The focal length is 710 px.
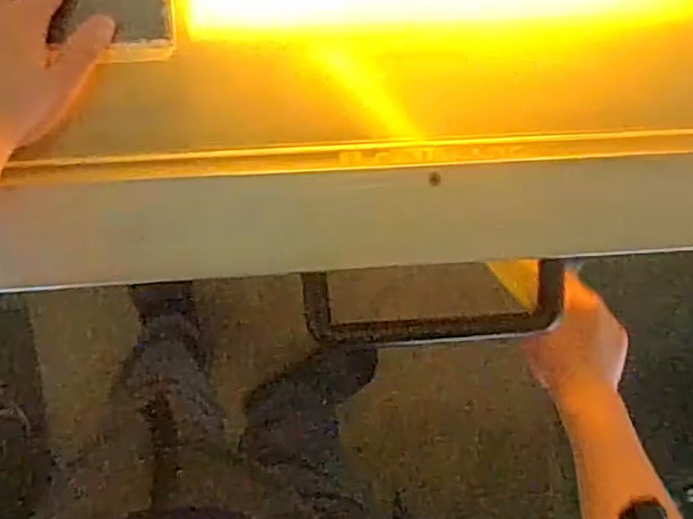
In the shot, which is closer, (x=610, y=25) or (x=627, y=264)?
(x=610, y=25)

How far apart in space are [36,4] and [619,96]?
691mm

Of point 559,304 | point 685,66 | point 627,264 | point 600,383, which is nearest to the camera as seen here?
point 559,304

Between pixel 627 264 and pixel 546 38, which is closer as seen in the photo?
pixel 546 38

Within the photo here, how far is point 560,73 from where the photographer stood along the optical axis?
0.917m

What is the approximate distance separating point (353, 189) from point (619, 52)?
0.373m

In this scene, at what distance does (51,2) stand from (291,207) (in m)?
0.418

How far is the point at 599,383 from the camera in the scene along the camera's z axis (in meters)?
0.589

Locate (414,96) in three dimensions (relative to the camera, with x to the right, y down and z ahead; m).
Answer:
(0.096, -0.229, 0.982)

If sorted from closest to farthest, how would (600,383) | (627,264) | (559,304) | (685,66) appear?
(559,304) < (600,383) < (685,66) < (627,264)

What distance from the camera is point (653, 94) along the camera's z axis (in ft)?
2.839

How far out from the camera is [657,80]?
2.794ft

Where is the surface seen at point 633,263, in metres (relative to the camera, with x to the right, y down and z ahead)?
(0.862, 0.012, 2.066)

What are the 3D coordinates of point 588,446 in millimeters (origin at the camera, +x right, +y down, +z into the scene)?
(203, 156, 578)

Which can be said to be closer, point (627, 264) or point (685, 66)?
point (685, 66)

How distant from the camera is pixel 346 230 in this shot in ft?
2.987

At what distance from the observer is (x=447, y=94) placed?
3.184 feet

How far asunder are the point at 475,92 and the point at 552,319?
0.512m

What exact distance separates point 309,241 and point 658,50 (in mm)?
487

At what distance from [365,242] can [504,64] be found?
0.998ft

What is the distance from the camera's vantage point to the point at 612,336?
627mm

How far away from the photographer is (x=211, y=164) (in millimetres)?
548

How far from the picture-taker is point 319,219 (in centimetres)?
89.6
